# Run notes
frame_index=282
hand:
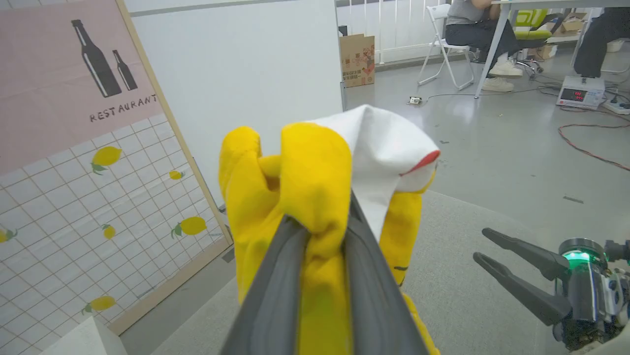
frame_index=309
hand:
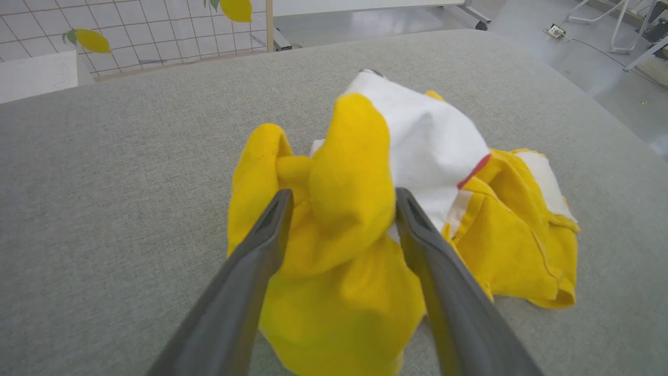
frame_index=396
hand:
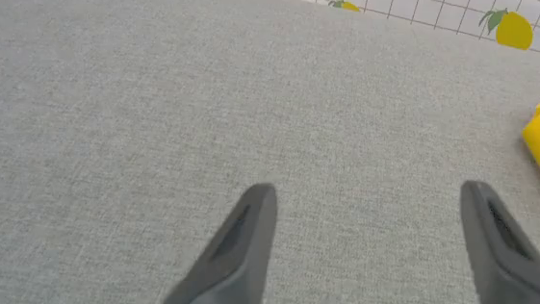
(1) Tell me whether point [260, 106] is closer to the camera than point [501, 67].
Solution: yes
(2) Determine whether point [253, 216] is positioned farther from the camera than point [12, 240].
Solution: no
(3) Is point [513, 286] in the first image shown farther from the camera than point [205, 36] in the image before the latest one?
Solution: no
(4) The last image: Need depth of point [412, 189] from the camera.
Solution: roughly 232 mm
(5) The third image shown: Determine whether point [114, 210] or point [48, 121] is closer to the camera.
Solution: point [114, 210]
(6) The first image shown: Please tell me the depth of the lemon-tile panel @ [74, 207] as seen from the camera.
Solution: roughly 604 mm
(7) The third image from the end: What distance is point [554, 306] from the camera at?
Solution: roughly 203 mm
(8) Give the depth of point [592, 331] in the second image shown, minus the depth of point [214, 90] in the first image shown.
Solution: -791 mm
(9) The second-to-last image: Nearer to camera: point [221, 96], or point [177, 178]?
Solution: point [177, 178]
